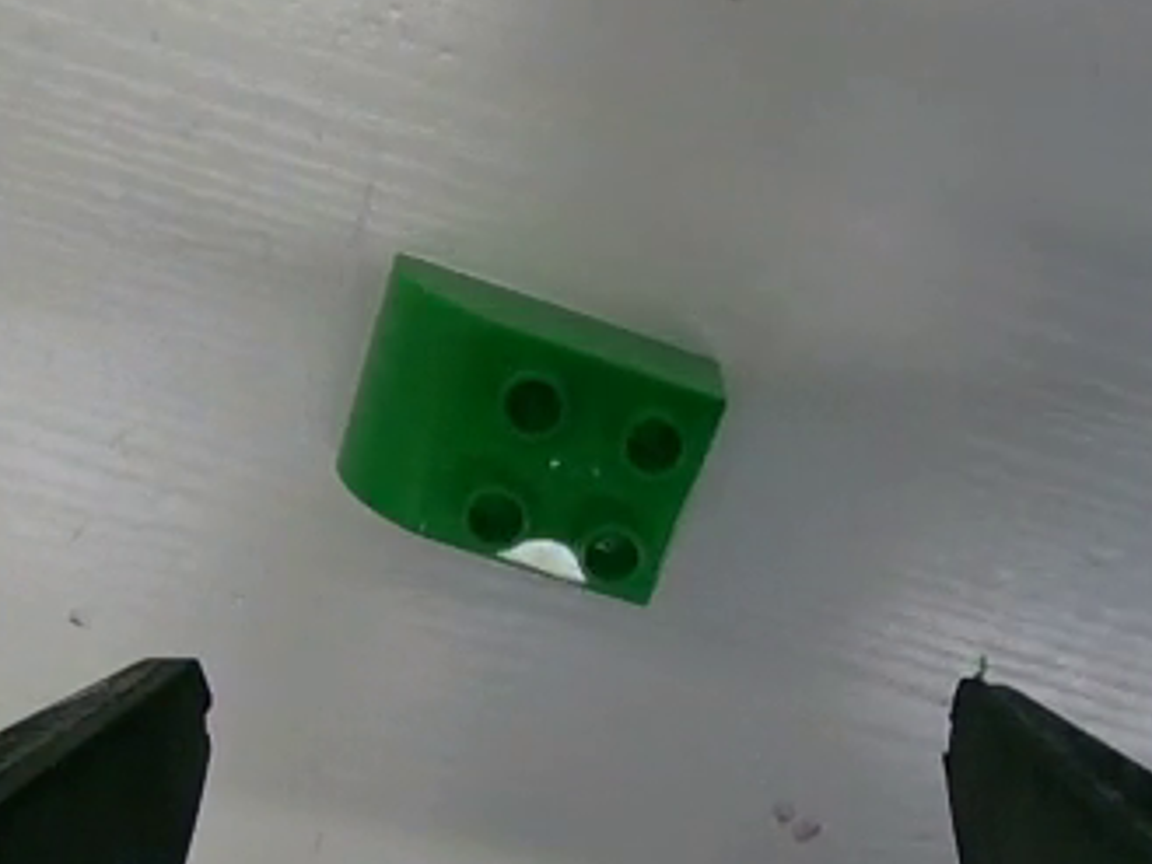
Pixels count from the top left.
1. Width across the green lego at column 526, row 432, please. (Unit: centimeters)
Approximately 5 cm
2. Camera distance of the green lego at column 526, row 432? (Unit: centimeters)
Approximately 18 cm
